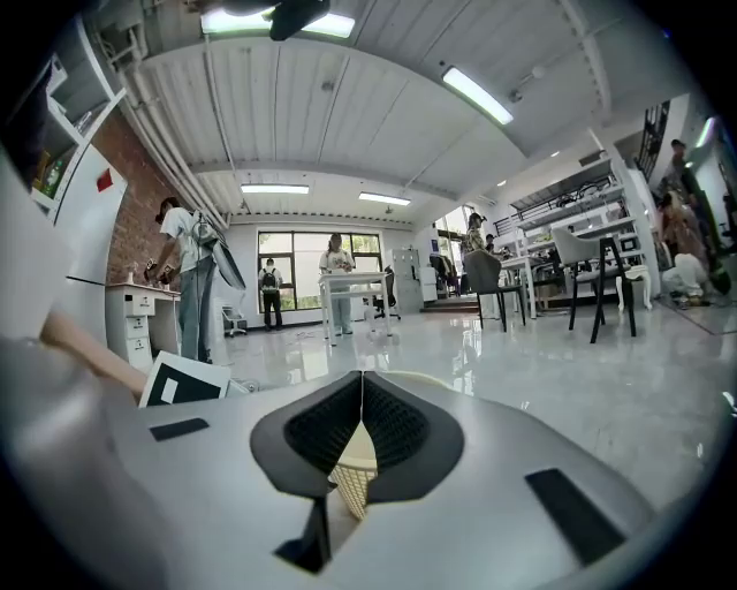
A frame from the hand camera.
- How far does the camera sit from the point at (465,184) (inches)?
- 130 inches.
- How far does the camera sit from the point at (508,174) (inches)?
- 99 inches.
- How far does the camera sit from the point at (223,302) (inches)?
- 110 inches.
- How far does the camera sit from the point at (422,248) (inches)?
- 214 inches.
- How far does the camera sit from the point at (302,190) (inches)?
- 108 inches.
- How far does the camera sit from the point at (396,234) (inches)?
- 203 inches.
